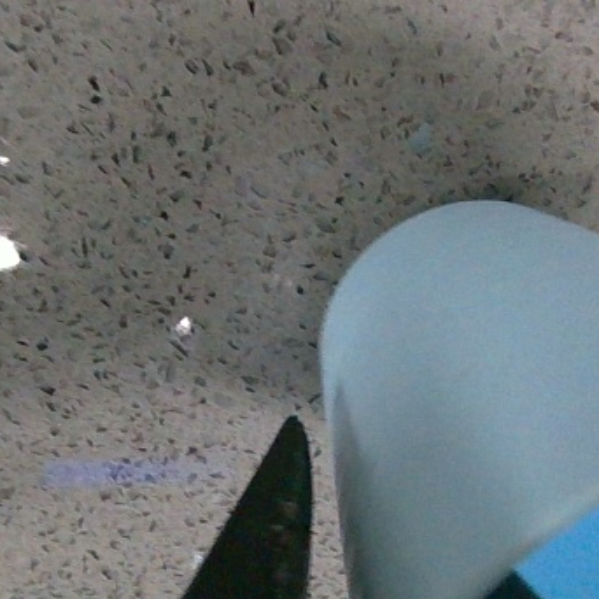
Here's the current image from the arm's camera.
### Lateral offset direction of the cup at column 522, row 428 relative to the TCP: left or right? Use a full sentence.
Aligning the TCP with the cup at column 522, row 428 requires a shift to the right.

